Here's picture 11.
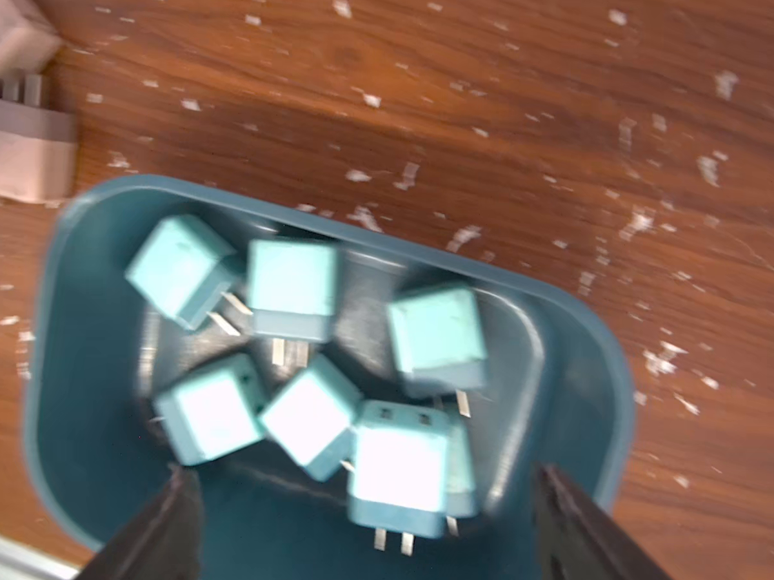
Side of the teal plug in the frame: left.
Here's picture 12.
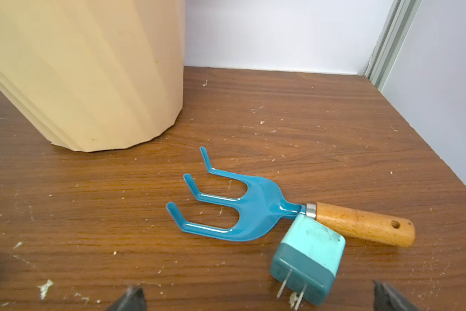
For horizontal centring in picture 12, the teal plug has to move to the left.
